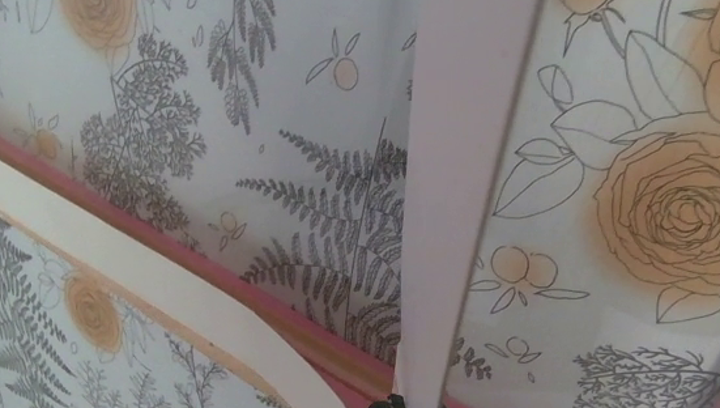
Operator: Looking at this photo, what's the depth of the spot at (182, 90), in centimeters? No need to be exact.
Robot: Roughly 19 cm from the viewpoint.
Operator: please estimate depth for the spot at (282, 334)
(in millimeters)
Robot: About 197 mm from the camera.
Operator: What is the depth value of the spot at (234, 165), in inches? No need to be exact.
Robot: About 7 in.
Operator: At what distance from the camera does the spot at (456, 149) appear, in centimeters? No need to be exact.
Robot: Its depth is about 13 cm.
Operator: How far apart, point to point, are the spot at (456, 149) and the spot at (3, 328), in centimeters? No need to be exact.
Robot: Close to 32 cm.
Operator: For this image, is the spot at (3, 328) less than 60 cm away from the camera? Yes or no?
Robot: yes
